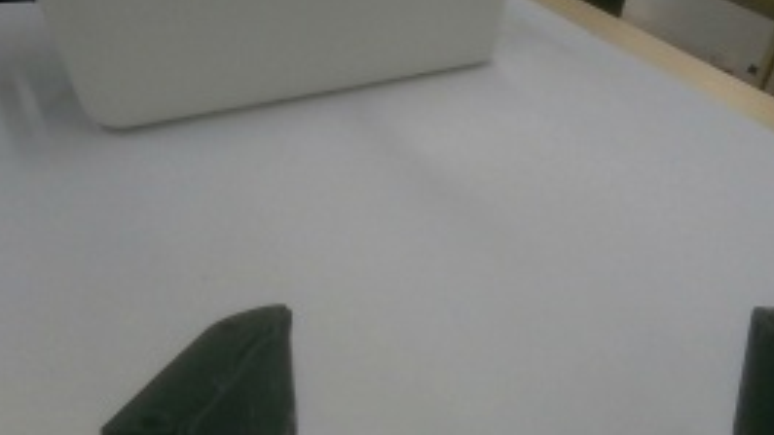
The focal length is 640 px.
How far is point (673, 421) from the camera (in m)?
0.23
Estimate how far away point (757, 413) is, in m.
0.10
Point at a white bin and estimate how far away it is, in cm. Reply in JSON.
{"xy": [197, 30], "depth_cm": 31.9}
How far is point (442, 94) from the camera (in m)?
0.40
